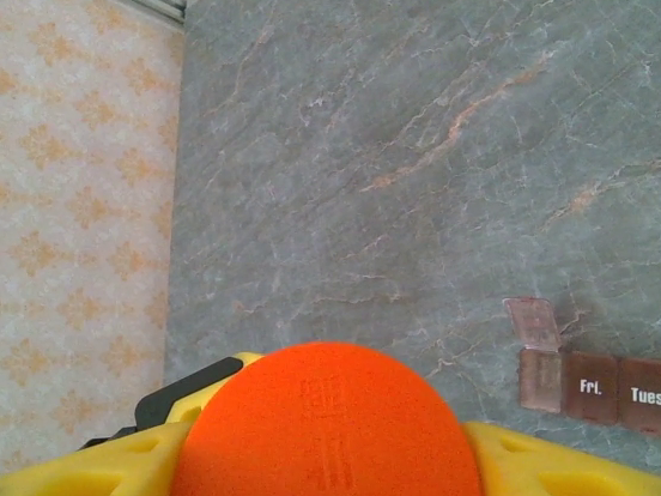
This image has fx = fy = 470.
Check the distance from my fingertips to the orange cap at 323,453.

From the end effector fingertips to the orange cap at 323,453 it is 0.7 inches.

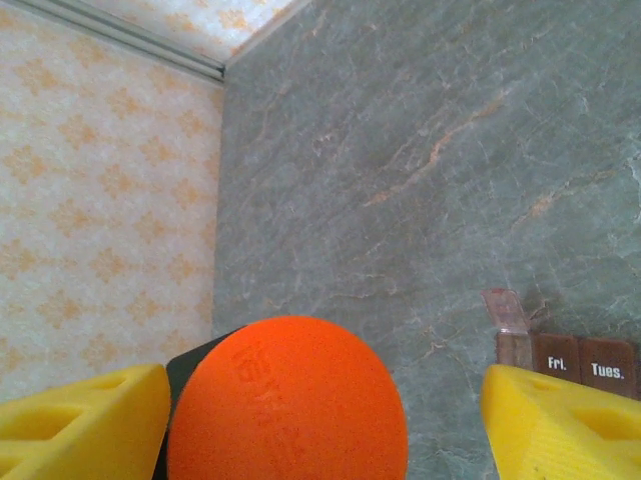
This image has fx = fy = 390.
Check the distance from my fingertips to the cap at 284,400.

From the end effector fingertips to the cap at 284,400 it is 0.5 inches.

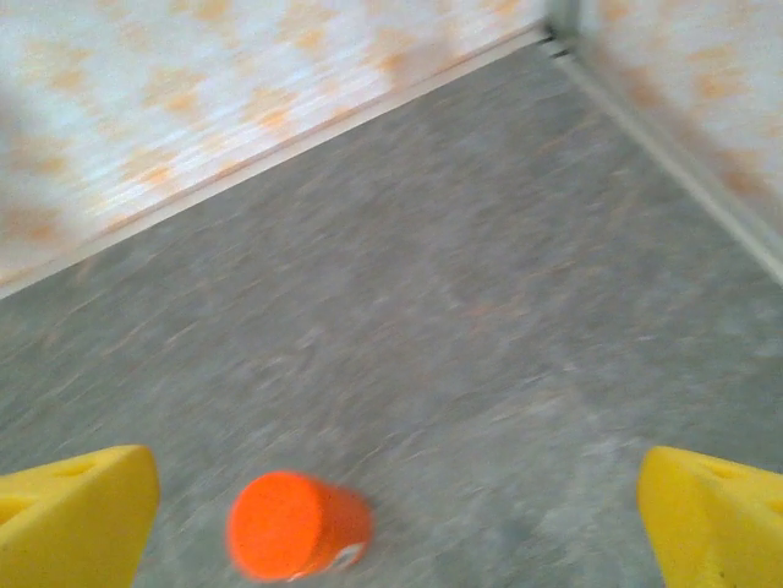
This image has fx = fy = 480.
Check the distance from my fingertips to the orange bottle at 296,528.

From the end effector fingertips to the orange bottle at 296,528 it is 7.0 inches.

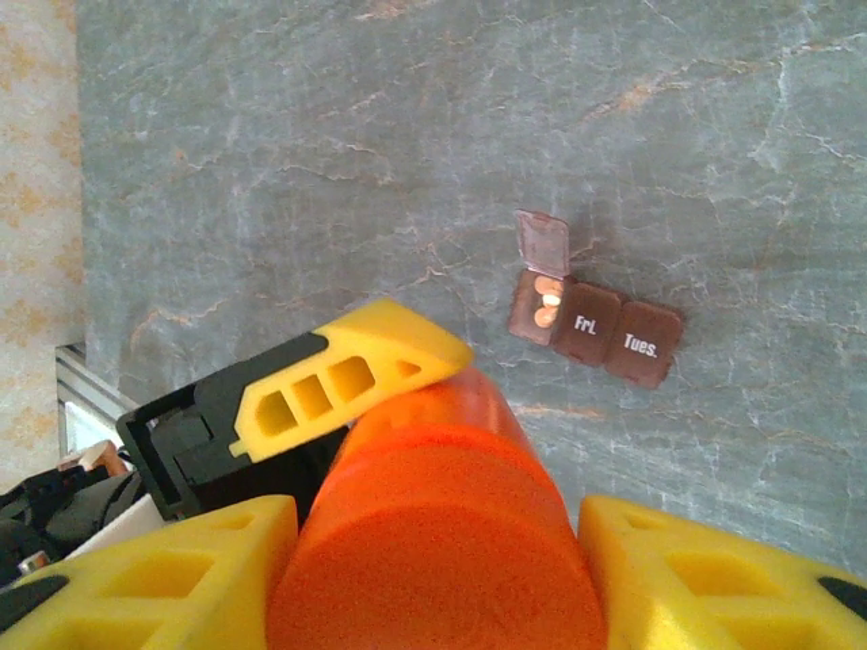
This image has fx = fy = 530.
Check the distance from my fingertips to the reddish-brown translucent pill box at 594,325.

From the end effector fingertips to the reddish-brown translucent pill box at 594,325 it is 7.5 inches.

